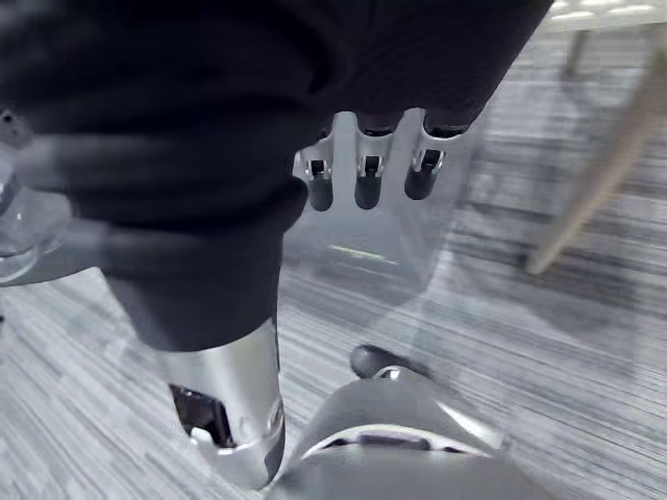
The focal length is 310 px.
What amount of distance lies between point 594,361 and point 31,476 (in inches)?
55.17

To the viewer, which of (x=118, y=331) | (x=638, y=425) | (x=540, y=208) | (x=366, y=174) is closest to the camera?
(x=366, y=174)

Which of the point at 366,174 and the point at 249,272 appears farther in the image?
the point at 366,174

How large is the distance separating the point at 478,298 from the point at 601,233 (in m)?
0.219

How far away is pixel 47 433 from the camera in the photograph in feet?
2.976

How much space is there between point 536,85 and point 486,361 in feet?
1.819

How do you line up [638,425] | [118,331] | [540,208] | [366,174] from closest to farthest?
[366,174]
[638,425]
[540,208]
[118,331]

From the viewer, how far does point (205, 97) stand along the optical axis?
1.80 inches

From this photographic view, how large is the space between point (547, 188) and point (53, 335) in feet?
4.724

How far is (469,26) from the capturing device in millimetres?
58

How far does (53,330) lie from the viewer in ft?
3.445

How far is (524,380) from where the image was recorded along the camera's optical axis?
1.643 feet

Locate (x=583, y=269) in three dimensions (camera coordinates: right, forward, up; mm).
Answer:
(423, 515, -12)

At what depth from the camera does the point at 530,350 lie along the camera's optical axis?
0.509 meters

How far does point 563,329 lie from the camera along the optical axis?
0.501 metres

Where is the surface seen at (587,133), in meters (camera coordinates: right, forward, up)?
(0.475, 0.566, 0.233)

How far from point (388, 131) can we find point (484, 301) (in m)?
0.500

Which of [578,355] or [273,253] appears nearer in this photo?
[273,253]

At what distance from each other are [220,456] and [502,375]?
556mm

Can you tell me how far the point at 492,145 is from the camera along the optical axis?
0.631 m

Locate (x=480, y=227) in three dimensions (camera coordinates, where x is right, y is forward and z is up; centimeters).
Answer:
(29.5, 59.6, 6.5)

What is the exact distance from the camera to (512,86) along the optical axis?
65.2 centimetres

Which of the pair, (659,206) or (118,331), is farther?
(118,331)
